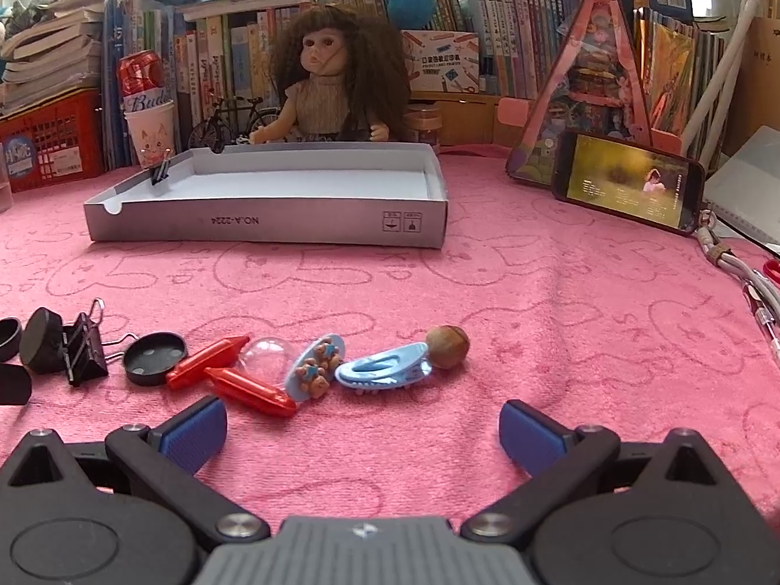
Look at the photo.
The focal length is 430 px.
Of the blue hair clip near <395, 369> and the phone, the narrower object in reality is the blue hair clip.
In the photo, the red crayon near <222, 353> appears, relative to the phone, more to the left.
the shallow grey box near <389, 186> is the destination; in depth from the camera, the red crayon goes farther
Vertical direction in the photo, the phone to the blue hair clip: down.
